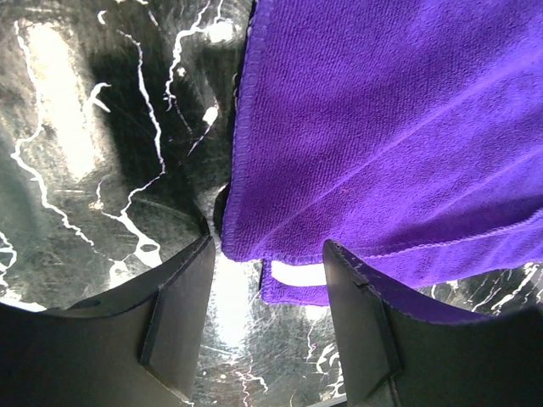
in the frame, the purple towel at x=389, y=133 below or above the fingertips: Above.
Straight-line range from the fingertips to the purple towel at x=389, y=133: 72mm.
